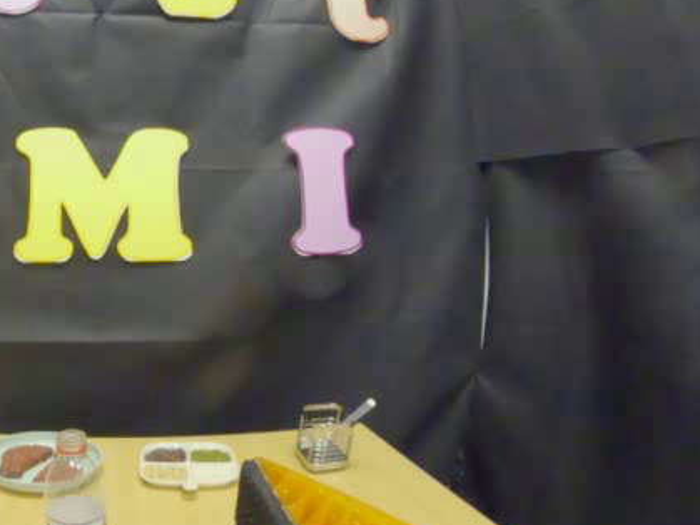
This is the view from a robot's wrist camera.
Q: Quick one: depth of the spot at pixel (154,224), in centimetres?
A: Close to 100.5 centimetres.
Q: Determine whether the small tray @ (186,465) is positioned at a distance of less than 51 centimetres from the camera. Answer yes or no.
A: no
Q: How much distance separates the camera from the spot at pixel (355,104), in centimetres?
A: Somewhere near 121.2 centimetres.
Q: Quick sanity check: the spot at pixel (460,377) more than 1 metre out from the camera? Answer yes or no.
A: yes
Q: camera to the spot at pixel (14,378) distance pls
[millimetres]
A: It's roughly 854 millimetres from the lens.
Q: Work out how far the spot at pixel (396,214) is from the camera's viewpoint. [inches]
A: Somewhere near 49.7 inches.
